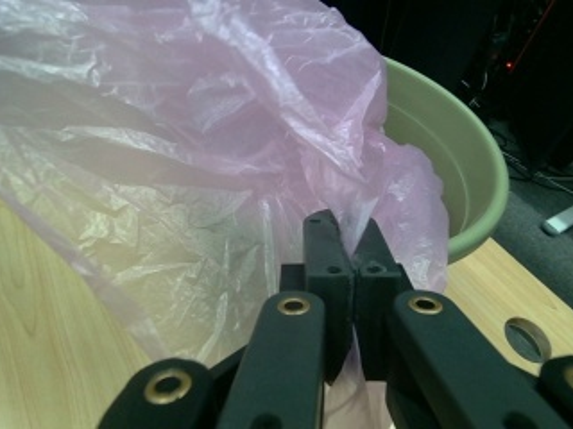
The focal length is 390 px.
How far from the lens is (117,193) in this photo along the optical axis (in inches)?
5.64

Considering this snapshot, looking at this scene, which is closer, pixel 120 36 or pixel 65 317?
pixel 120 36

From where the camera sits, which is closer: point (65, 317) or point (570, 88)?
point (65, 317)

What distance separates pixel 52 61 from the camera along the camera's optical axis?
15.2 cm

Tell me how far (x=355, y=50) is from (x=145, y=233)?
11.9 centimetres

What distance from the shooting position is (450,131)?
27.6 centimetres

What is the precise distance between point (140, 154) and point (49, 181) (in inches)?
1.24

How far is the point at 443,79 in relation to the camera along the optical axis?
4.868ft

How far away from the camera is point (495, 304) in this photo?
0.406 metres

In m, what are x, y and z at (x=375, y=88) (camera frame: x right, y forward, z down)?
(0.038, 0.165, -0.054)

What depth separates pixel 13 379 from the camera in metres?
0.291

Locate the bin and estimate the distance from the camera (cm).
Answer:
(455, 152), 27.3 cm

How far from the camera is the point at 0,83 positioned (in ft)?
0.479

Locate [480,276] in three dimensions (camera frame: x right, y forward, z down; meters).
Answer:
(0.221, 0.430, 0.070)

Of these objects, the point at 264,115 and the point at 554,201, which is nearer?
the point at 264,115

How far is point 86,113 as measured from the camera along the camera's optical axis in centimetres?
15.1

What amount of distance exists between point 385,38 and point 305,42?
1.489 meters

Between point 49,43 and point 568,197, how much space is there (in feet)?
6.697

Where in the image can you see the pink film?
(151, 134)
